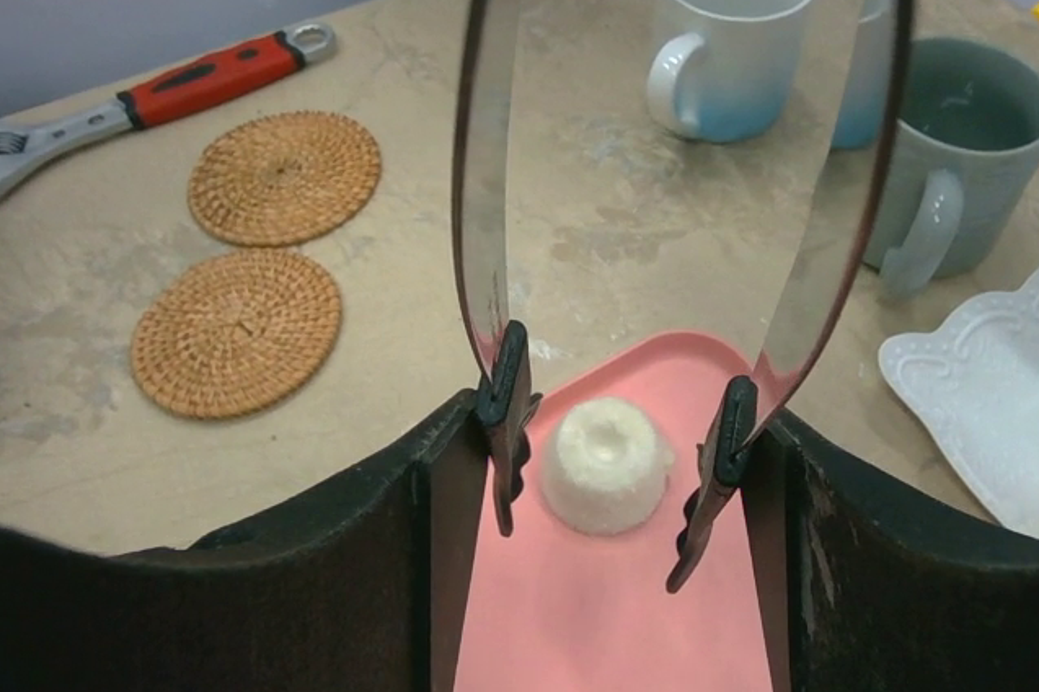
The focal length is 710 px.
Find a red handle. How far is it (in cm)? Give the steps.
Pixel: (258, 61)
Opposite edges: (128, 112), (294, 48)
Size in the image = √((294 − 128)² + (112 − 48)²) = 178 px
Actual size ≈ 10.5 cm
Distance = focal length × actual size / size in the image = 710 × 10.5 / 178 = 41.9 cm
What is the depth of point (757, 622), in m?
0.279
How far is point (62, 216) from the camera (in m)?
0.389
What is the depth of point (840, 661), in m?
0.080
